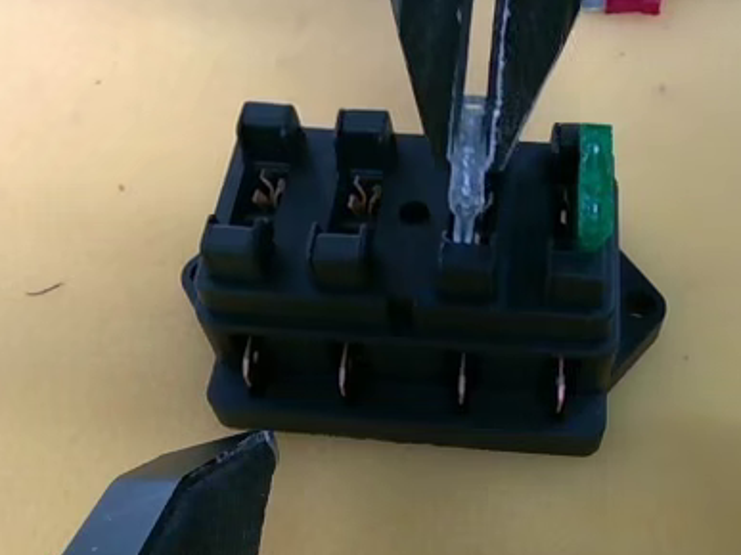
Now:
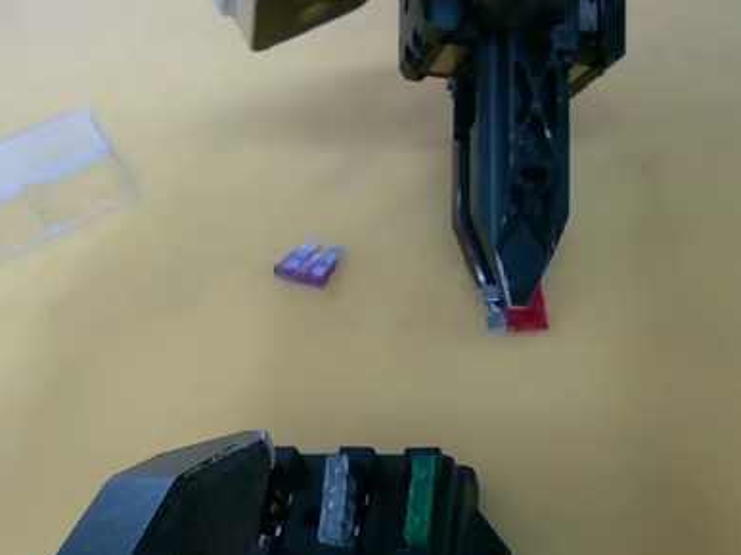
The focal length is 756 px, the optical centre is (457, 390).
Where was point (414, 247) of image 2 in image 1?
out of view
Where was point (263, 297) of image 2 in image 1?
out of view
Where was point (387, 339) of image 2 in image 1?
hidden
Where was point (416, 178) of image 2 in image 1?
out of view
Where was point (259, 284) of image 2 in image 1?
out of view
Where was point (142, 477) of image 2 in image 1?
on the gripper
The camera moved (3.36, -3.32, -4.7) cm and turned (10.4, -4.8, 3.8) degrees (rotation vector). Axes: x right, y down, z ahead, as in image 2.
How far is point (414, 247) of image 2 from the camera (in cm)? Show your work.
In image 1: out of view, so can't triangulate
Depth ≈ 25.3 cm
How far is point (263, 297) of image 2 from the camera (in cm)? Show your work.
In image 1: out of view, so can't triangulate
Depth ≈ 24.9 cm
